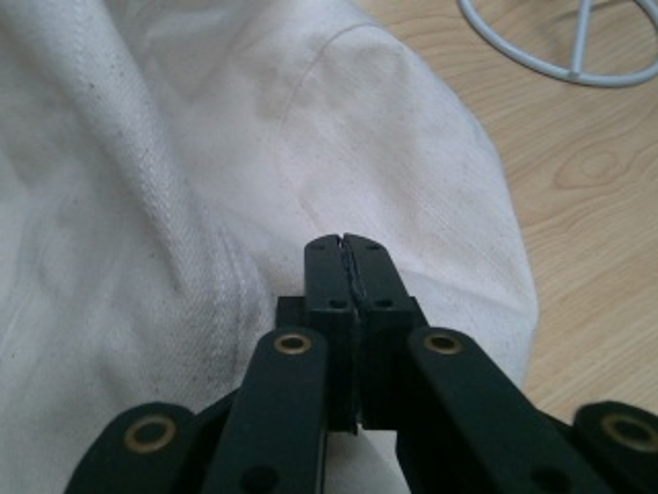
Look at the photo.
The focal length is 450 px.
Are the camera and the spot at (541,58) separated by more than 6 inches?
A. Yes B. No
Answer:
A. Yes
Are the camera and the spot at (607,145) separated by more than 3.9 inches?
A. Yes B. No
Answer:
A. Yes
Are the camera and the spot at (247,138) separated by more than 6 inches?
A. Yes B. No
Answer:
A. Yes
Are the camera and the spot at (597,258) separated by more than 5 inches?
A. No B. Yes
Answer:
B. Yes
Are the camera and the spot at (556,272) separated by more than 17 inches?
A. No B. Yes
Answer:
A. No
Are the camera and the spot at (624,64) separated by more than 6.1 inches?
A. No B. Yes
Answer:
B. Yes
